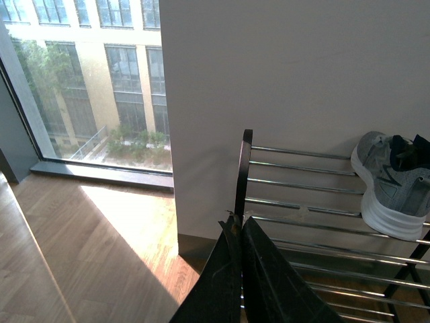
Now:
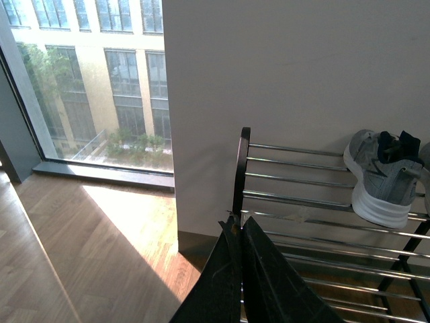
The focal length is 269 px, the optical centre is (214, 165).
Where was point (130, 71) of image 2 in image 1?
[130, 67]
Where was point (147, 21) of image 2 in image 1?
[147, 16]
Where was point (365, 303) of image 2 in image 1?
[370, 308]
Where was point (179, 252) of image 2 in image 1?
[179, 254]
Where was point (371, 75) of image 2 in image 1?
[382, 74]
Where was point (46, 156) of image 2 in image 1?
[44, 156]
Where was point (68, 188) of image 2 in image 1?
[67, 188]
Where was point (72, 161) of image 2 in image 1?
[70, 160]
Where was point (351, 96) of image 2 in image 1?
[360, 96]
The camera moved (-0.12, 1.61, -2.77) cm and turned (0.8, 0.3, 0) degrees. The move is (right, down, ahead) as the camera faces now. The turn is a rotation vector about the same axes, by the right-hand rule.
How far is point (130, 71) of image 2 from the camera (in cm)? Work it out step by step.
Match in image 1: (130, 67)
Lens distortion: small
Without the rotation = (130, 67) rotated by (-0.8, -0.3, 0) degrees = (129, 71)
Parallax in x = 129 - 130 = -1 px, too small to triangulate
Estimated depth ≈ 98.9 cm
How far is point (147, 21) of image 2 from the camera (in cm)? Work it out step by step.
Match in image 1: (147, 16)
Lens distortion: small
Without the rotation = (147, 16) rotated by (-0.8, -0.3, 0) degrees = (146, 21)
Parallax in x = 146 - 147 = -1 px, too small to triangulate
Estimated depth ≈ 86.5 cm
